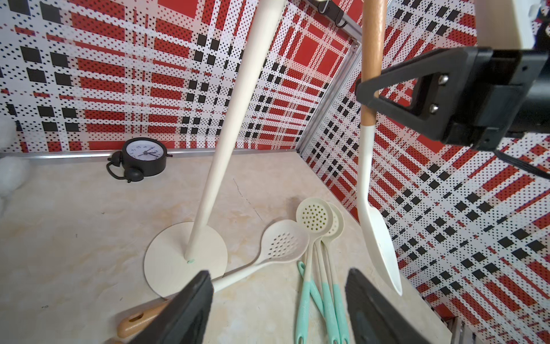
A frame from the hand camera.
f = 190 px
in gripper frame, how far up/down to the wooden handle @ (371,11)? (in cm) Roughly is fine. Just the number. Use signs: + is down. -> -13
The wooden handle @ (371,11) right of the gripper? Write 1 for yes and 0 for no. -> 1
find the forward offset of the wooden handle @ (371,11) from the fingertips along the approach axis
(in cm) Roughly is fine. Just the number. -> 13
